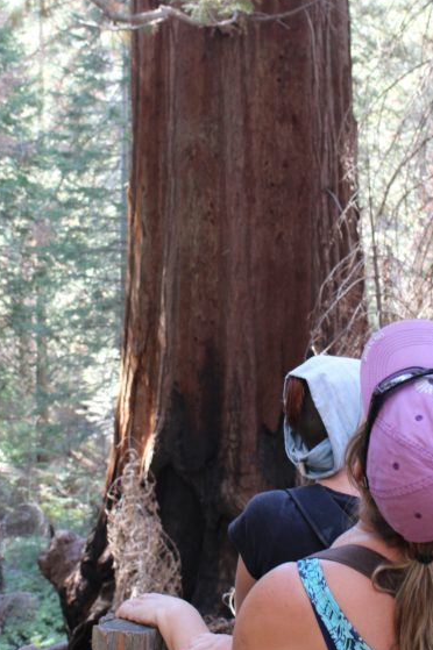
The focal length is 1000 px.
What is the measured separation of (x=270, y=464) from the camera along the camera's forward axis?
248 inches

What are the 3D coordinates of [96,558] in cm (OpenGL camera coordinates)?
(-82, -159, -691)

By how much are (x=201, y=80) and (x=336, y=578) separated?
205 inches

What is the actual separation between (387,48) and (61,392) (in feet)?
55.5

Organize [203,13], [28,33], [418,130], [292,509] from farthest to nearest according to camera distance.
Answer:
[28,33] → [203,13] → [418,130] → [292,509]

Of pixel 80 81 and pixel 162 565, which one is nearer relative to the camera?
pixel 162 565

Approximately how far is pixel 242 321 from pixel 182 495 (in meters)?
1.20

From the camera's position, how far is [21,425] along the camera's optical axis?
1698 cm

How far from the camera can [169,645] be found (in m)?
2.18

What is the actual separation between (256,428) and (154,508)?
0.83 meters

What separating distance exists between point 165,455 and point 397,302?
2290mm

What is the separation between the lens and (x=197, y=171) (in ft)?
21.1

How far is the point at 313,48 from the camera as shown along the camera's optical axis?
6.30 metres

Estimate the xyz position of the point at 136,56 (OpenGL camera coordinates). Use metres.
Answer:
(-0.56, 1.87, -6.86)

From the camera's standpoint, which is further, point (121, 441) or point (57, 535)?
point (57, 535)

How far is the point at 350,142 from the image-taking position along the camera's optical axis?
5809 millimetres

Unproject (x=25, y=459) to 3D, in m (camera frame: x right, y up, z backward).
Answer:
(-3.23, -2.27, -17.09)

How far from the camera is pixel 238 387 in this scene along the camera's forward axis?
637 cm

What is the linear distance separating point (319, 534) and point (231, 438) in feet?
13.6

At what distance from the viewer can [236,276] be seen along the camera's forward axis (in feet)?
20.9

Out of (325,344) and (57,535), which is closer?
(325,344)

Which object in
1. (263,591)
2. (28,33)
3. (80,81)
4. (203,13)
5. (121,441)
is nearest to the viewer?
(263,591)

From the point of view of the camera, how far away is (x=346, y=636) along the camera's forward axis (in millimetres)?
1611
